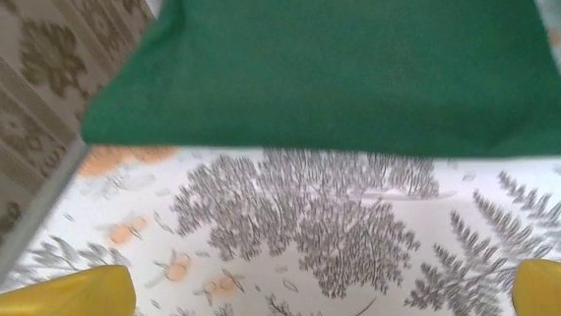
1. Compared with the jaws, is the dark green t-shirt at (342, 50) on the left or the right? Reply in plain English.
Right, that's it.
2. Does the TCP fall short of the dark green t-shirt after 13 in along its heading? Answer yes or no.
no
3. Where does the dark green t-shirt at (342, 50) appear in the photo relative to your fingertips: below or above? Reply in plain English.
The dark green t-shirt at (342, 50) appears above the fingertips in the photo.
